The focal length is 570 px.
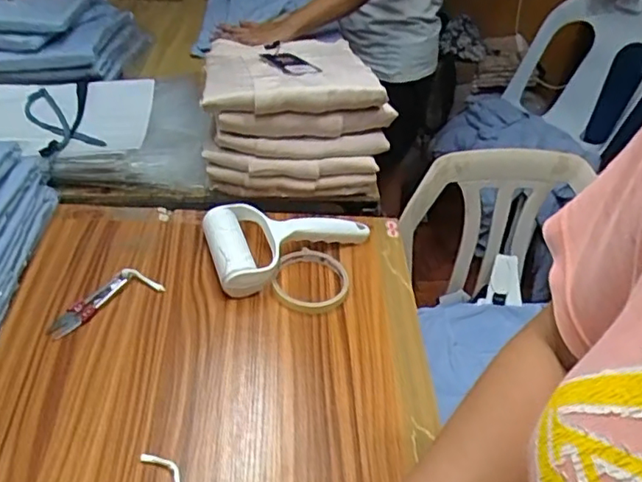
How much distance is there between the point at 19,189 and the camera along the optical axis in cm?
61.1

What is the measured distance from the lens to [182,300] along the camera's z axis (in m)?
0.614

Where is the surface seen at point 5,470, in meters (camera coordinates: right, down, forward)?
(-0.258, 0.188, 0.454)

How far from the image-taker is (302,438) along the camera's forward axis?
1.654 feet

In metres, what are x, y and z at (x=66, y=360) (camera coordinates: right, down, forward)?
(-0.247, 0.116, 0.542)

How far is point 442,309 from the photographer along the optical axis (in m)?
1.178

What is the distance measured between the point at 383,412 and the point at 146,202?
396 millimetres

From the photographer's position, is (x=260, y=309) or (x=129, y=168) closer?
(x=260, y=309)

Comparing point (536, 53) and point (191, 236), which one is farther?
point (536, 53)

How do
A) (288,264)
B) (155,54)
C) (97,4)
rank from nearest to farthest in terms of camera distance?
(288,264) < (97,4) < (155,54)

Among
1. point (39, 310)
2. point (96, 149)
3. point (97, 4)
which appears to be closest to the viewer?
point (39, 310)

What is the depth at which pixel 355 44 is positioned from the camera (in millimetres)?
1404

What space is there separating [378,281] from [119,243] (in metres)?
0.305

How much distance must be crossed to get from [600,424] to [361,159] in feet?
1.741

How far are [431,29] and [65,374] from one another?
115.1cm

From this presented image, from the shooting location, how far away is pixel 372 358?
0.577 metres

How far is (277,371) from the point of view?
0.560 m

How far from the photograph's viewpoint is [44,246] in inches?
25.39

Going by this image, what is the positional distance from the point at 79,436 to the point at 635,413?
438 mm

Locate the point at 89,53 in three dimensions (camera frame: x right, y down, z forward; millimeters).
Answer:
(-347, -281, 839)

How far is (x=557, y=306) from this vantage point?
342 mm

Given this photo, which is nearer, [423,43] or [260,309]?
[260,309]

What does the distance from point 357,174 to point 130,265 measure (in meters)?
0.293
